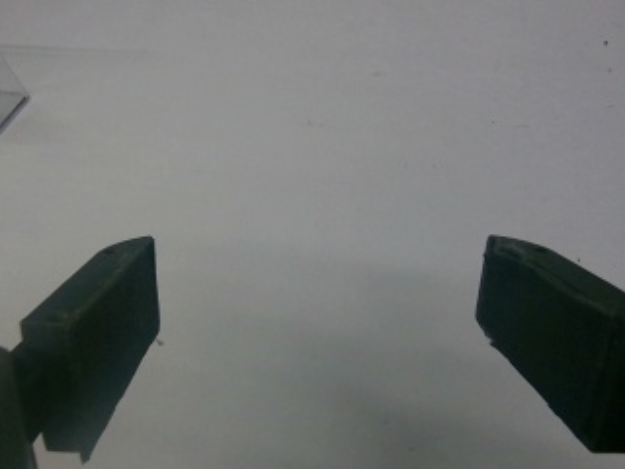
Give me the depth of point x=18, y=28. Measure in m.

0.29

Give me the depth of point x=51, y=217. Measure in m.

0.19

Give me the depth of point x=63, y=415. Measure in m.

0.06

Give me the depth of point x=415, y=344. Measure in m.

0.15

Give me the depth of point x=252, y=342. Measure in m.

0.15

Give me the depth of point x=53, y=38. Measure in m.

0.28

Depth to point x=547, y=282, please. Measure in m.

0.08

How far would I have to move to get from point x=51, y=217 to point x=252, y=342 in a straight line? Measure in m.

0.12

